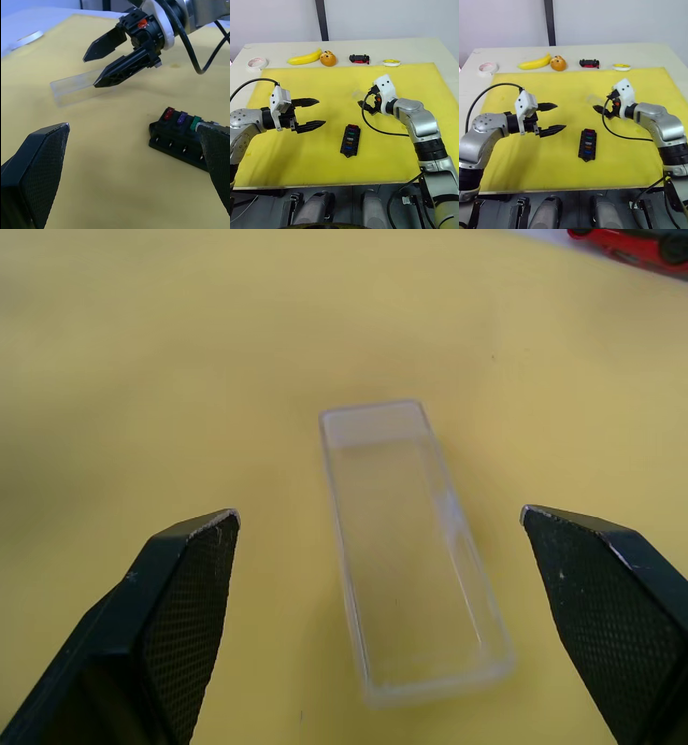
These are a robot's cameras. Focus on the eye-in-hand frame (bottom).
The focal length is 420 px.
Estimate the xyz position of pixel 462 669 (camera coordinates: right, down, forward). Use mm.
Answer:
(31, 49, 110)

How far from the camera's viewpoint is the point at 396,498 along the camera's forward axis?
5.92 inches

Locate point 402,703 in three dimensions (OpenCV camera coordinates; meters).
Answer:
(0.015, 0.055, 0.104)

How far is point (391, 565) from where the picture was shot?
135mm

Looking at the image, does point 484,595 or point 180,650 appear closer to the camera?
point 180,650

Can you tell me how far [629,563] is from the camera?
0.066 meters

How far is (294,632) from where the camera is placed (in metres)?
0.119

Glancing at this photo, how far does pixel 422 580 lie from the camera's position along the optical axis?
0.433ft

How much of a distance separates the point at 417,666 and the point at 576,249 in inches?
10.68

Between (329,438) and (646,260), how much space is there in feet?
0.862

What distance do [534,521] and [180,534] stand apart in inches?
2.97

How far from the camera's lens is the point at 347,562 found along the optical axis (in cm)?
13.6

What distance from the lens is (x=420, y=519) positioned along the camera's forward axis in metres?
0.145

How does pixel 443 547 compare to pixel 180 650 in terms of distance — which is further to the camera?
pixel 443 547

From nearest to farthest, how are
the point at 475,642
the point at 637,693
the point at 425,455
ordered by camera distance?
the point at 637,693 < the point at 475,642 < the point at 425,455

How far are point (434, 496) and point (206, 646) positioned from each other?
0.314 ft

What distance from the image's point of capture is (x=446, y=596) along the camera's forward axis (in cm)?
12.8

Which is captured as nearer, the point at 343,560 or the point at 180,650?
the point at 180,650

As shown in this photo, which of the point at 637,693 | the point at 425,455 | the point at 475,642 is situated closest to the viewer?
the point at 637,693

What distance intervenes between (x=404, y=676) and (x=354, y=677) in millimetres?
13

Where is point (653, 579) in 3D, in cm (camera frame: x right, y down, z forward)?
(4.7, 1.4, 6.3)

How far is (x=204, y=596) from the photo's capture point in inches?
3.04

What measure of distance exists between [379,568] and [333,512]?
2.6cm
